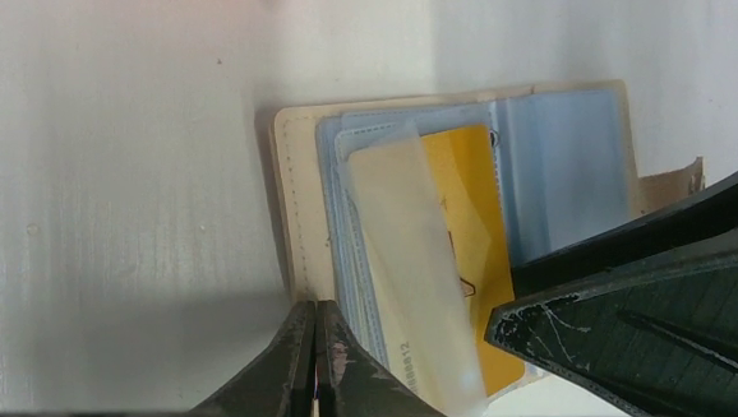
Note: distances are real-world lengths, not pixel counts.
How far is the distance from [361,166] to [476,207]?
42 mm

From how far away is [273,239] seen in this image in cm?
14.6

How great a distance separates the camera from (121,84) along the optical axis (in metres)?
0.13

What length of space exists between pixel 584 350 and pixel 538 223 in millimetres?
55

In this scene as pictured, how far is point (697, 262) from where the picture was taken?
0.13 metres

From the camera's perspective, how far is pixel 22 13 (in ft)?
0.38

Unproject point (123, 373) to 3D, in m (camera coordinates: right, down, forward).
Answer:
(-0.058, 0.039, 0.124)

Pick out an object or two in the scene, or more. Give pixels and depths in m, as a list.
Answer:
- pale translucent strip [405, 255]: 0.162 m

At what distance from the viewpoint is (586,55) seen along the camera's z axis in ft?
0.73

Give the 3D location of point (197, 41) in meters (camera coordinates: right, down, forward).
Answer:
(-0.043, -0.041, 0.136)

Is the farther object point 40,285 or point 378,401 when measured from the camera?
point 40,285

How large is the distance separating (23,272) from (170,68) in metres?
0.06

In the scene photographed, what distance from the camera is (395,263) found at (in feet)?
0.53

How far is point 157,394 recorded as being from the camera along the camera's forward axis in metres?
0.13

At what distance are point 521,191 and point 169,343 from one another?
124 mm

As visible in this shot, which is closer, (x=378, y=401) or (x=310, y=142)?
(x=378, y=401)

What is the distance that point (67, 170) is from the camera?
0.12m

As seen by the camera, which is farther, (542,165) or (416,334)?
(542,165)
